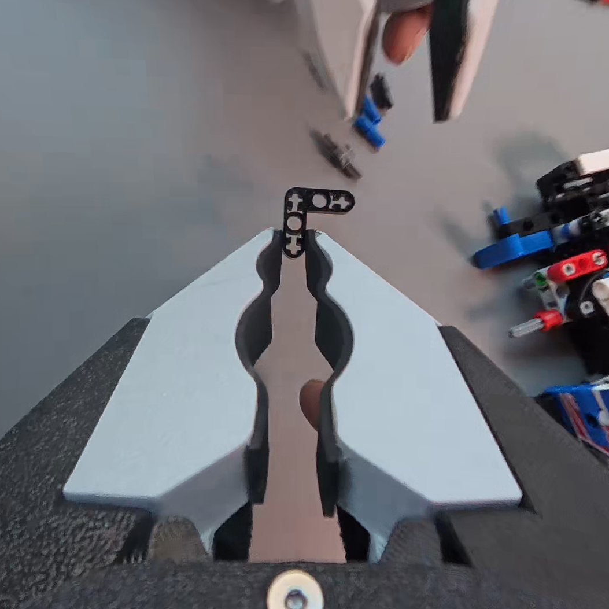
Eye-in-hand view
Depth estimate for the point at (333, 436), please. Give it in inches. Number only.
2.9
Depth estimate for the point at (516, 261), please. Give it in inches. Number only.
8.3
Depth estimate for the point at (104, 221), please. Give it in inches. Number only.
6.6
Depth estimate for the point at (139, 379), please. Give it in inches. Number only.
3.2
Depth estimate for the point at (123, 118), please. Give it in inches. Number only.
6.9
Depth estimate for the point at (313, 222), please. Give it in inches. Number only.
7.4
